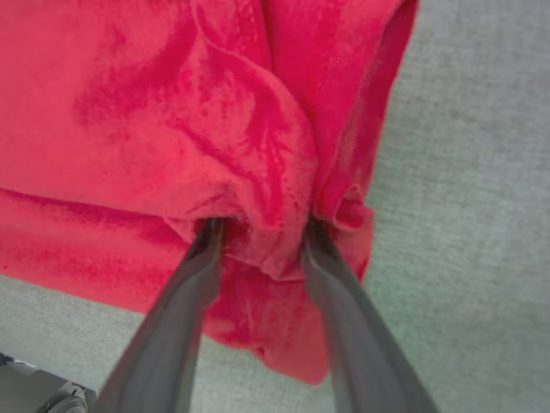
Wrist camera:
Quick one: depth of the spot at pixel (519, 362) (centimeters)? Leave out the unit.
11

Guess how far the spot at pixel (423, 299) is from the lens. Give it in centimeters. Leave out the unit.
10

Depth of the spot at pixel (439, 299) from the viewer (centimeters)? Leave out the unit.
10

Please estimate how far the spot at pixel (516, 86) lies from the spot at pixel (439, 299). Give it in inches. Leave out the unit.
3

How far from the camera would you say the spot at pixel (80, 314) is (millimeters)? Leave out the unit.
118

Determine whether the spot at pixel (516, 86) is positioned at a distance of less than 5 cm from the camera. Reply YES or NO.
NO.

